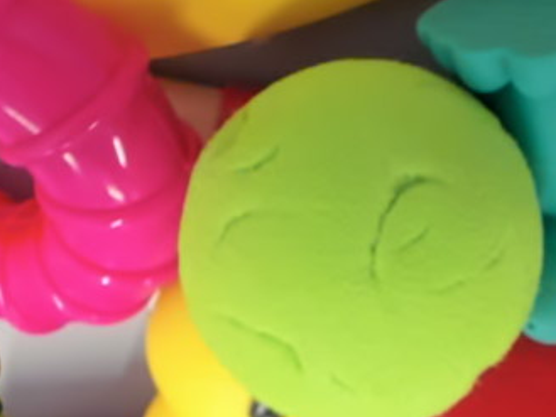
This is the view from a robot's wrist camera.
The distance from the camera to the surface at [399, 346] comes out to one hundred twenty-one millimetres.
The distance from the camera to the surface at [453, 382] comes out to one hundred twenty-eight millimetres.
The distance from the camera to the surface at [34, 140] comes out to one hundred thirty-five millimetres.
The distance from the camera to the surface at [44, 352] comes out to two hundred seventeen millimetres.
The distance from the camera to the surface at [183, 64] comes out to one hundred eighty-four millimetres.
